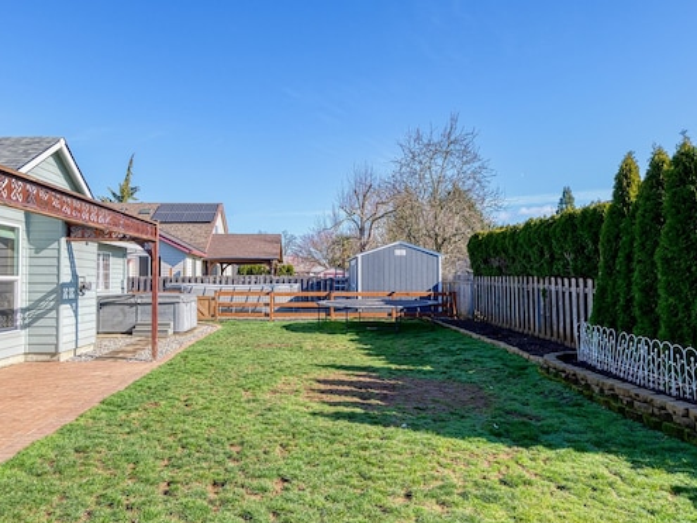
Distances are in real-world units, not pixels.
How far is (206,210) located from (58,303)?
73.9 feet

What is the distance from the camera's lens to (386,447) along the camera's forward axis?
3872 millimetres

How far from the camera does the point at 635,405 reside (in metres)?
4.87

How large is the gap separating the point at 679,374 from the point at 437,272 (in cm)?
1263

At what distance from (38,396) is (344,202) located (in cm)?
2400

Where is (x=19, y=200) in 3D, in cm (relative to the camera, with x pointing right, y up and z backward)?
(-321, 59, -415)

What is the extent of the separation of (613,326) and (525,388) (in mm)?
1864

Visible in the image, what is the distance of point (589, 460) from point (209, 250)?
25756mm

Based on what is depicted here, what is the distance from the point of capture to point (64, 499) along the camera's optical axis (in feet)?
9.43

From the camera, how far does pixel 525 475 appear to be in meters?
3.33

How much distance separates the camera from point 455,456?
3729 millimetres

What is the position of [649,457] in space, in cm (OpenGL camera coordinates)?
(249, -163, -378)

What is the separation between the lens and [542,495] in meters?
3.01

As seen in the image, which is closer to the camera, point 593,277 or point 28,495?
point 28,495

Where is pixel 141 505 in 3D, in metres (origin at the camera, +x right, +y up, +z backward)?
(-1.36, -1.60, -2.81)

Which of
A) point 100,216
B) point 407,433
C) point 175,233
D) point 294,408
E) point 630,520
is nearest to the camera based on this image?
point 630,520

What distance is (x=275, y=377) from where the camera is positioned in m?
6.76

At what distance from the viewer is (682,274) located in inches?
218

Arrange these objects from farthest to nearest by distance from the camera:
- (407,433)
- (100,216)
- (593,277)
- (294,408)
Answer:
(593,277)
(100,216)
(294,408)
(407,433)

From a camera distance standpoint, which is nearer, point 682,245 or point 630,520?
point 630,520

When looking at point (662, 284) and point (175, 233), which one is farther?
point (175, 233)

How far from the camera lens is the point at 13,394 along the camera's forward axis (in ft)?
18.8

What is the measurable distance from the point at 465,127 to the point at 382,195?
21.4 ft
